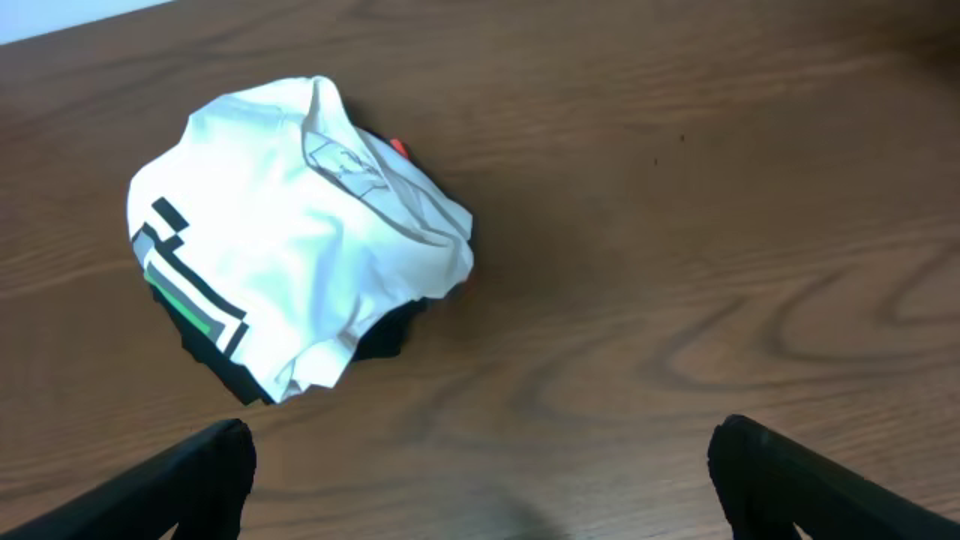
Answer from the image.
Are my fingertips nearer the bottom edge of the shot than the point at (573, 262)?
Yes.
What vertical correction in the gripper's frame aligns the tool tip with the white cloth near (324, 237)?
5.0 cm down.
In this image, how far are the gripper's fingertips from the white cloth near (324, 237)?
25.5 cm.
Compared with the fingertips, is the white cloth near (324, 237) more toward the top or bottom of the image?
Top.
